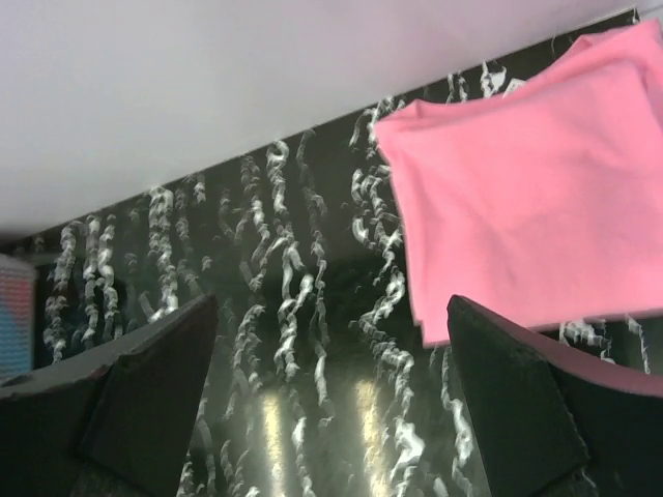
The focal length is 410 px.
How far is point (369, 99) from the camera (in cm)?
44.0
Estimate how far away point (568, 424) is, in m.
0.074
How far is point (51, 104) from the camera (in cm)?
37.3
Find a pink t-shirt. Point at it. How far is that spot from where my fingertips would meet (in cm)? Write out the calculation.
Where the fingertips would meet: pixel (330, 305), depth ≈ 14.9 cm
Pink t-shirt: pixel (528, 191), depth ≈ 34.9 cm
Ahead = object depth − fingertip depth = 34.9 − 14.9 = 20.0 cm
Right of the fingertips ≈ 16.9 cm
Down from the fingertips ≈ -7.3 cm
Distance = √(ahead² + right² + down²) = √(20.0² + 16.9² + (-7.3)²) = 27.2 cm
